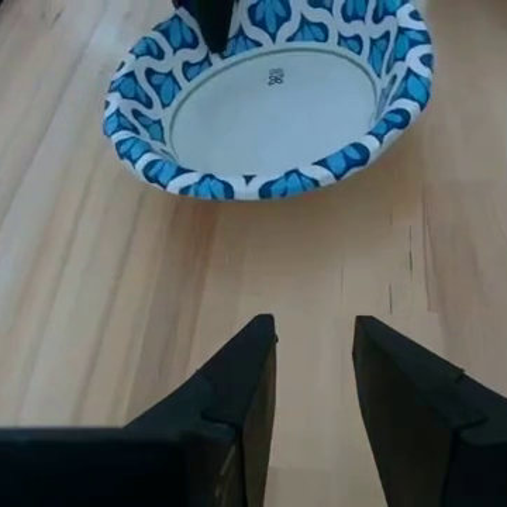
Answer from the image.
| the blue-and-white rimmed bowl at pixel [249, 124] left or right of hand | Left |
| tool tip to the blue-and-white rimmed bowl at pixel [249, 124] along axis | 19 centimeters |
